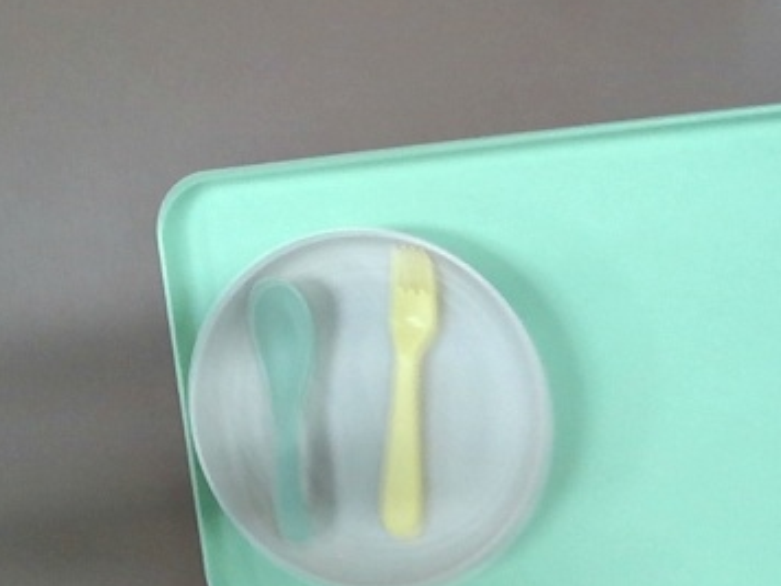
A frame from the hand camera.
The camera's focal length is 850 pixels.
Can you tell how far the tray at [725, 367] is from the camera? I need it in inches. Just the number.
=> 16.9
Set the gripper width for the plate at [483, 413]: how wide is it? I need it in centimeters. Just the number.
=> 19.4
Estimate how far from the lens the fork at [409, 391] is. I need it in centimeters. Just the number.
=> 45.9
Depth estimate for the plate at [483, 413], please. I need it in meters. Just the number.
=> 0.456
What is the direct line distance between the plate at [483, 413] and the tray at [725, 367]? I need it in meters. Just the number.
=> 0.128
